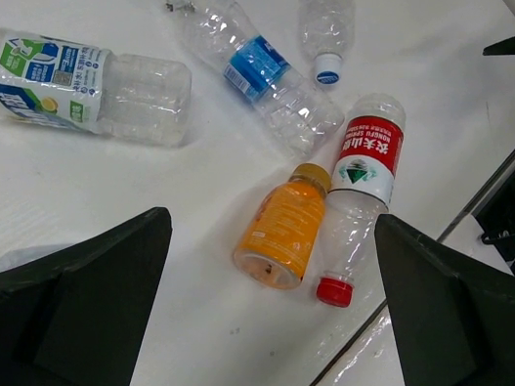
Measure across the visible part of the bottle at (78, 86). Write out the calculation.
True size: about 6.7 cm
Edge pixels: (71, 128), (86, 45)
Size in pixels = sqrt((86 - 71)^2 + (128 - 45)^2) = 84 px
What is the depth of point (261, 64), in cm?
36.5
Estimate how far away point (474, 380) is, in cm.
7.1
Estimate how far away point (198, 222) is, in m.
0.35
